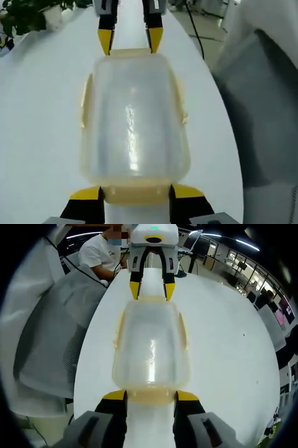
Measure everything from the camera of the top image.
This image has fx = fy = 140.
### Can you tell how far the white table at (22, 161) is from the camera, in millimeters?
169

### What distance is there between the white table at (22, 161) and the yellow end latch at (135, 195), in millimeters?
247

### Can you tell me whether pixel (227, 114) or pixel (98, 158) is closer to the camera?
pixel (98, 158)

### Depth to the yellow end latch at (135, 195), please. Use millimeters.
103

